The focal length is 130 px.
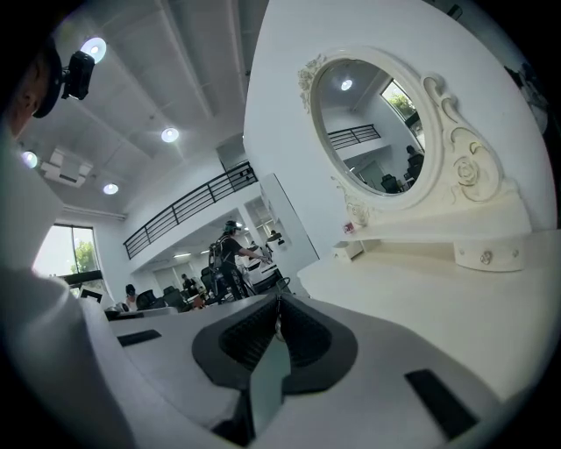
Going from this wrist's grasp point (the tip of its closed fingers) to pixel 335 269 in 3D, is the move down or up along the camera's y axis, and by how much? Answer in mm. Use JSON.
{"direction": "down", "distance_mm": 156}

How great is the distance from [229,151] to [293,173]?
4414 mm

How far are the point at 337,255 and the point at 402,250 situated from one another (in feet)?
0.979

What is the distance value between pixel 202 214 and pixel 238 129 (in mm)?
3442

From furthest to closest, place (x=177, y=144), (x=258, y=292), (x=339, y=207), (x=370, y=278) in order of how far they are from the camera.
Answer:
(x=177, y=144) > (x=258, y=292) > (x=339, y=207) > (x=370, y=278)

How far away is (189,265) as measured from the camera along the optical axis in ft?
16.125

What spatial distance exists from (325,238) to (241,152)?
4674 mm

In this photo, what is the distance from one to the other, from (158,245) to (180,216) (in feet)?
4.523

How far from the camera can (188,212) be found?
3.849 m

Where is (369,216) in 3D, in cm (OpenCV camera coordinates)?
(42.2, -4.4, 56.6)

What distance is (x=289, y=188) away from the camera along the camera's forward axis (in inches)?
65.34

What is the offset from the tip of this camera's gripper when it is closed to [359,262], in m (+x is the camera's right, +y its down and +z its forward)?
(0.345, 0.108, 0.405)

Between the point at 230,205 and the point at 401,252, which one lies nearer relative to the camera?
the point at 401,252

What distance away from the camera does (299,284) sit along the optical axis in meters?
1.839

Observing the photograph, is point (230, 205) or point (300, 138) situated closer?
point (300, 138)

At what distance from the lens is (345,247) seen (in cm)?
56.5

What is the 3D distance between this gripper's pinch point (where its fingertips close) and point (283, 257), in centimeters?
180.9

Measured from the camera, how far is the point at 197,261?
4.961 metres

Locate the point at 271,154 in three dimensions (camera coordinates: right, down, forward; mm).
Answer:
(-137, -967, 1685)

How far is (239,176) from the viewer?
4197 millimetres

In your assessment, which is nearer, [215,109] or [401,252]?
[401,252]

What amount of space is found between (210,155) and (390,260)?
563.7 cm

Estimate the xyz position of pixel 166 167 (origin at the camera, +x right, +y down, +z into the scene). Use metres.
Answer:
(-4.453, -2.238, 3.964)

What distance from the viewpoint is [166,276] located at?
15.374 ft

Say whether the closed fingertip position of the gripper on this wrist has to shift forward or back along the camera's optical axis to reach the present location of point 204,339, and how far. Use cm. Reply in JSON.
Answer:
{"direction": "back", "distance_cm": 6.2}

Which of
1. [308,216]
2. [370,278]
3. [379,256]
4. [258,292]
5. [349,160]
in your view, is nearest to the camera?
[370,278]

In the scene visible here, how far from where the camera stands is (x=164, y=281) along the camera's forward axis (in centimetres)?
461.4
